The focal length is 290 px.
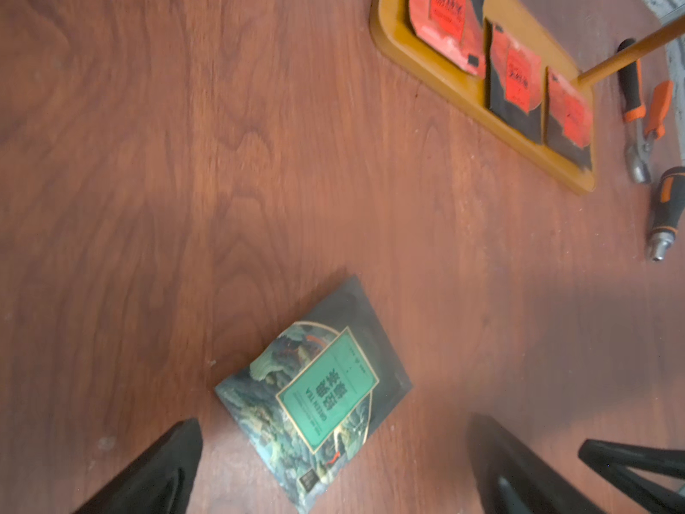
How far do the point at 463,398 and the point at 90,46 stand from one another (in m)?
0.284

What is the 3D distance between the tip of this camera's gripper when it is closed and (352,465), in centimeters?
9.3

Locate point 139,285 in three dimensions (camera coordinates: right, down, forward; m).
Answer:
(-0.091, 0.012, 0.127)

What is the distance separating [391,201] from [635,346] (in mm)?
381

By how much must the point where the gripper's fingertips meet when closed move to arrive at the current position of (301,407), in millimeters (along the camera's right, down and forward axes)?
(-19, 20, 53)

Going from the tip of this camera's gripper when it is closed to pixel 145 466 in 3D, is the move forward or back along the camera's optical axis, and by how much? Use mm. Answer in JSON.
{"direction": "back", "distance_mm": 28}

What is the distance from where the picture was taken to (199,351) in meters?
0.135

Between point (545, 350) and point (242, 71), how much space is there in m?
0.313

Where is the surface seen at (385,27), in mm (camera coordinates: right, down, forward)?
(29, -148, 203)

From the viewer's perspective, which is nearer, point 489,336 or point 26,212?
point 26,212

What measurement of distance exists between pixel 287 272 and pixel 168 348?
0.065 metres

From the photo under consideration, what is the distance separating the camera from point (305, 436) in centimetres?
14.7

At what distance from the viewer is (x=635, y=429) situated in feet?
1.082

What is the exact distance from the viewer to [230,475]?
13.5 cm

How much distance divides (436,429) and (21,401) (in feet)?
0.701

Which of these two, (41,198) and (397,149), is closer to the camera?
(41,198)

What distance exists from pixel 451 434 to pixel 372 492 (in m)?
0.068

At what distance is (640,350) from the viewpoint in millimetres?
358

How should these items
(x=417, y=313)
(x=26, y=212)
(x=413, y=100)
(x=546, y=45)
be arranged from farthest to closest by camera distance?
(x=546, y=45), (x=413, y=100), (x=417, y=313), (x=26, y=212)

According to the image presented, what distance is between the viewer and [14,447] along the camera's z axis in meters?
0.103

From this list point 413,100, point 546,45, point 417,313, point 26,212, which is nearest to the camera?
point 26,212

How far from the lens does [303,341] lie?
0.496 feet

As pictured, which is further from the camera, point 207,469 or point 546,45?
point 546,45

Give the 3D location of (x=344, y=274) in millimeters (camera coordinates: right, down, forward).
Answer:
(1, 10, 175)

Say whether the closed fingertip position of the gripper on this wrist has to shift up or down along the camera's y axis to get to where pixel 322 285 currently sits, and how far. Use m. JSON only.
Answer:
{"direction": "up", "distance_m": 0.037}

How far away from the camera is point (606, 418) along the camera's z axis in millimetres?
301

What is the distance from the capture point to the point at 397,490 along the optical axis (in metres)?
0.175
